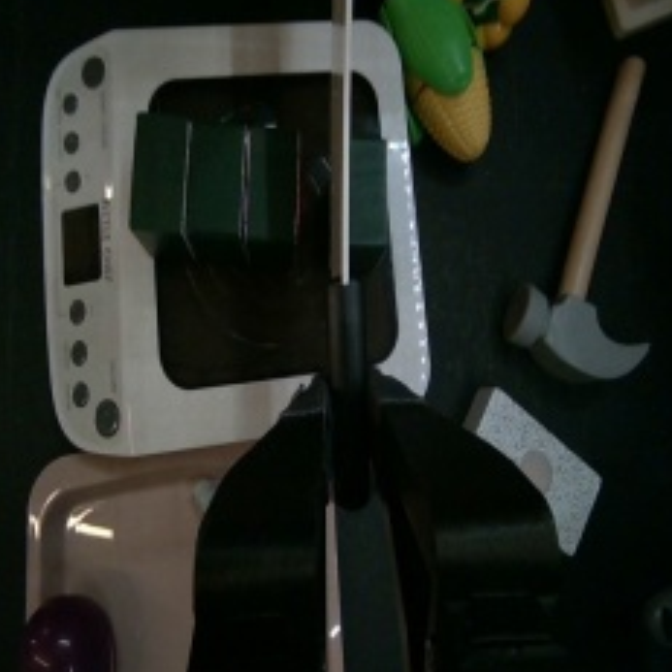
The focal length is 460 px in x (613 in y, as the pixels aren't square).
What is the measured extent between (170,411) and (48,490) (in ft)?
0.234

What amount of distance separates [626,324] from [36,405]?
33.4 centimetres

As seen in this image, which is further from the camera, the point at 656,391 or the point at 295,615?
the point at 656,391

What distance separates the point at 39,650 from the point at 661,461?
33.1 centimetres

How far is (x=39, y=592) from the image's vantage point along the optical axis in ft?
0.706

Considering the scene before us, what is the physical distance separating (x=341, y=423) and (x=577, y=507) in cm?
17.8

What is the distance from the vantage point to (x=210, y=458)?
0.228 meters

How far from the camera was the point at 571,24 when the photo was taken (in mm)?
294

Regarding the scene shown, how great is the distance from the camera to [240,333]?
223 millimetres

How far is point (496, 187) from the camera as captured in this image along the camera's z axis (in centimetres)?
27.1

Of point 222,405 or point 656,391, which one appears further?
point 656,391

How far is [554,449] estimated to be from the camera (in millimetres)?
241

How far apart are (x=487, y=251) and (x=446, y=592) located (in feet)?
0.709

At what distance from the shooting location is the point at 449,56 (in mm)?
236

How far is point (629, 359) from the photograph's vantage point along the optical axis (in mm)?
253

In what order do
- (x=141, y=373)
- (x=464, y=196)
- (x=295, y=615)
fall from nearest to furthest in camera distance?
1. (x=295, y=615)
2. (x=141, y=373)
3. (x=464, y=196)

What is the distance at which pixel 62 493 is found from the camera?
0.217m

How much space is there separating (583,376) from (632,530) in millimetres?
77

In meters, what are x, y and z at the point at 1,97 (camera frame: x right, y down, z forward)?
(-0.183, -0.098, 0.244)

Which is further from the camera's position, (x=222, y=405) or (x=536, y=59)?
(x=536, y=59)

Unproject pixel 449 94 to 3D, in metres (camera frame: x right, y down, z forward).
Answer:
(0.060, -0.096, 0.243)

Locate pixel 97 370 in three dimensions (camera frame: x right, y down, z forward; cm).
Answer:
(-10.9, 1.2, 20.6)

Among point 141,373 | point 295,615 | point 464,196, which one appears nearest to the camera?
point 295,615
